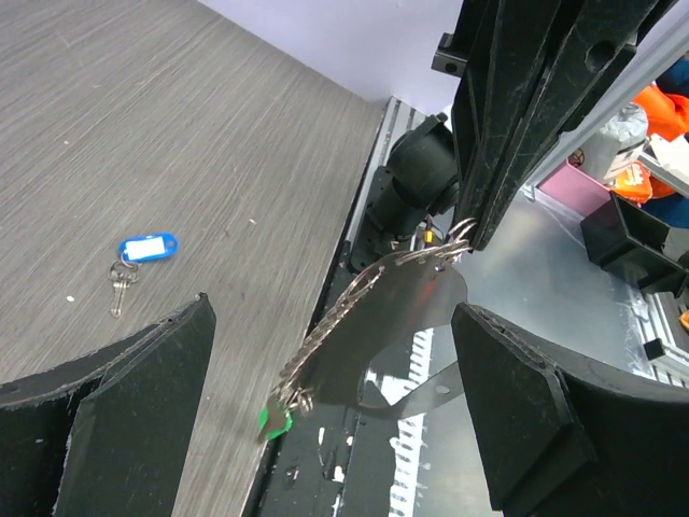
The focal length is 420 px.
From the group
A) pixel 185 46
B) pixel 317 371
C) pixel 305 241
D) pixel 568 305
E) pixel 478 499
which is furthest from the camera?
pixel 568 305

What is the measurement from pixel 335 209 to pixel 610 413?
0.463 metres

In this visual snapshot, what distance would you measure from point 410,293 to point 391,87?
626mm

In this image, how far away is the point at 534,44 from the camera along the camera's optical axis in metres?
0.144

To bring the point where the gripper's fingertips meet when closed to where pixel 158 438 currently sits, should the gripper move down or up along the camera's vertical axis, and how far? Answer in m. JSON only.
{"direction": "down", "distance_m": 0.025}

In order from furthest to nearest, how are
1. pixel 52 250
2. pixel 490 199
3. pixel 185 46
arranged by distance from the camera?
pixel 185 46 → pixel 52 250 → pixel 490 199

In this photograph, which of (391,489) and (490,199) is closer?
(490,199)

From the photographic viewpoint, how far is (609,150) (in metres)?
0.698

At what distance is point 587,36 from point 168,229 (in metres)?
0.364

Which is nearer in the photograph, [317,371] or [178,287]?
[317,371]

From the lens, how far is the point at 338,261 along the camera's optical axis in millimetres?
474

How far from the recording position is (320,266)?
0.457 metres

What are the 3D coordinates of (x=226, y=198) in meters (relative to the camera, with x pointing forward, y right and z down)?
(0.453, -0.127, -0.066)

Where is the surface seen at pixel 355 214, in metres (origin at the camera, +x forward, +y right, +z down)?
(0.528, 0.013, -0.057)

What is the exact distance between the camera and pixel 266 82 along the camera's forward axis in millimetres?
603

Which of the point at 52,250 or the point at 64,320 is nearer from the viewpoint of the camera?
the point at 64,320

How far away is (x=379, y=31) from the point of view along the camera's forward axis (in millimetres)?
654

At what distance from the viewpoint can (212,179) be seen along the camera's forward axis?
0.460 m

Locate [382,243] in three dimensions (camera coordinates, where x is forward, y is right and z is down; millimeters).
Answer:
(507, 45, -20)

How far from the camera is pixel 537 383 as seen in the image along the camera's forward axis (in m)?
0.088

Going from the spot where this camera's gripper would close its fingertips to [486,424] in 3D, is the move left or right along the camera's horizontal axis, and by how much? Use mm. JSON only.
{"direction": "right", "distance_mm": 43}

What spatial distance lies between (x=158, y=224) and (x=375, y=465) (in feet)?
0.966

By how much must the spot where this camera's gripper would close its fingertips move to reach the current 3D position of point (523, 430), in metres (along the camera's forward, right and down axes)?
(-0.055, 0.044, 0.020)

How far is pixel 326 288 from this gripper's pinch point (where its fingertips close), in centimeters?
30.5

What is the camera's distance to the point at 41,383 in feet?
0.256

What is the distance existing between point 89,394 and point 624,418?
0.288ft

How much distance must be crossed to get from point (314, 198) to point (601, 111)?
48.8 cm
